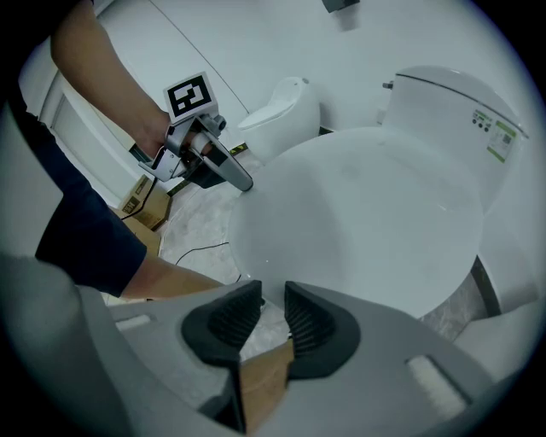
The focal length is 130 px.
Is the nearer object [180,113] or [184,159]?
[180,113]

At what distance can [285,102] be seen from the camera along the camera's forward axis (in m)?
0.801

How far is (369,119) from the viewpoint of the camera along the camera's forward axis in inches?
23.55

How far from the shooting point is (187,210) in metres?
1.296

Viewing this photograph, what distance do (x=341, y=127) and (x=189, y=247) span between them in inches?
64.79

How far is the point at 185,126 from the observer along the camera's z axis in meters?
0.122

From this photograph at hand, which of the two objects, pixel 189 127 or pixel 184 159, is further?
pixel 184 159

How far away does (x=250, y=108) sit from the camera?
1.290 metres

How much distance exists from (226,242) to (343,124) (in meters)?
1.309

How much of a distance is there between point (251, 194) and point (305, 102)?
3.209 feet

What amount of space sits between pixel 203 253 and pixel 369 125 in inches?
57.84

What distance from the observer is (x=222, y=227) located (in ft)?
3.077

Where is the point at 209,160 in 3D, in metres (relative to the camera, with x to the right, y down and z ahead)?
(-0.089, -0.078, 0.157)

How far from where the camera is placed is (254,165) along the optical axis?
51.19 inches

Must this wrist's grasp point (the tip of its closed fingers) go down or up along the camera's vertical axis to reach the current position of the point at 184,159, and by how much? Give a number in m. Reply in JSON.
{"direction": "up", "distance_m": 0.141}

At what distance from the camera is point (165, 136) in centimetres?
12.3

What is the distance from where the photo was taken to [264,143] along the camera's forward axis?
878 millimetres

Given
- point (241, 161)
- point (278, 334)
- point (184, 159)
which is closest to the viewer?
point (184, 159)

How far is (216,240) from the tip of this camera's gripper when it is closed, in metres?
0.896

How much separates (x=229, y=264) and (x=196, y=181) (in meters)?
0.658

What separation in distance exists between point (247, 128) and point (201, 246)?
0.933 m

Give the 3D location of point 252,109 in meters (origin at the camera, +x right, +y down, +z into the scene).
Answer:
(-0.265, -1.317, 1.304)

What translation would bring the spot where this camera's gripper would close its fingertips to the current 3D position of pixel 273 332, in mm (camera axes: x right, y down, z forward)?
(1, 511, 399)

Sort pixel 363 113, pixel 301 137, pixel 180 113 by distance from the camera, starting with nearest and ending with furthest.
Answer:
pixel 180 113 < pixel 363 113 < pixel 301 137

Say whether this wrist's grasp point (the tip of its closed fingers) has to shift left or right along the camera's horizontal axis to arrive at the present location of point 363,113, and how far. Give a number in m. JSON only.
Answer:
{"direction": "right", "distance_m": 0.600}

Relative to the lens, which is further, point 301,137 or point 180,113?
point 301,137

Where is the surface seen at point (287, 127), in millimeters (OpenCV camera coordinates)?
(89, -636, 809)
